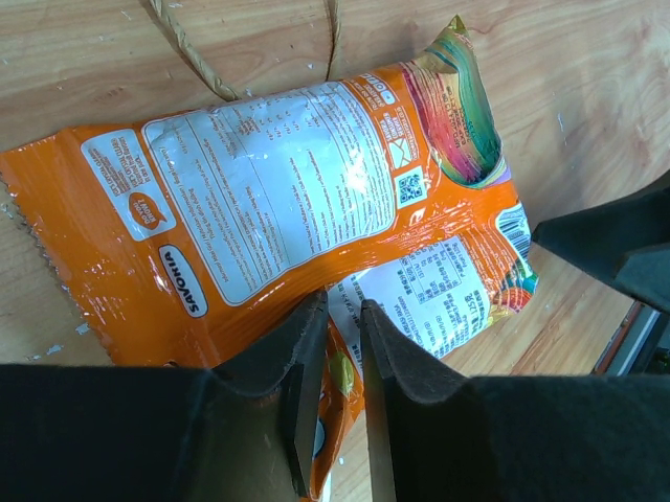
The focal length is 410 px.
**Question:** Estimate the true distance between the spot at pixel x=240, y=165 and the spot at pixel x=604, y=150. Tell me briefly.
**Answer:** Somewhere around 31.5 cm.

**Question:** Okay, the spot at pixel x=492, y=235 versus the spot at pixel x=240, y=165: which one's closer to the camera? Tell me briefly.
**Answer:** I'd say the spot at pixel x=240, y=165.

**Question:** Checking: how far is the spot at pixel x=605, y=123 from my camera right now? Tell me briefly.
**Answer:** Estimated at 31.8 cm.

**Question:** I want to know how far the spot at pixel x=43, y=76 is from the camera. Tell me briefly.
**Answer:** About 10.7 cm from the camera.

**Question:** Pick the nearer of the spot at pixel x=373, y=327 and the spot at pixel x=604, y=150. Tell me briefly.
**Answer:** Looks like the spot at pixel x=373, y=327.

**Question:** Where along the depth axis is the spot at pixel x=5, y=234, counting from the camera? Tell me briefly.
**Answer:** Approximately 10.3 cm.

**Question:** Judging from the image, how far is the spot at pixel x=492, y=235 from the spot at pixel x=605, y=123? Tell me briefly.
**Answer:** I'd say 23.2 cm.

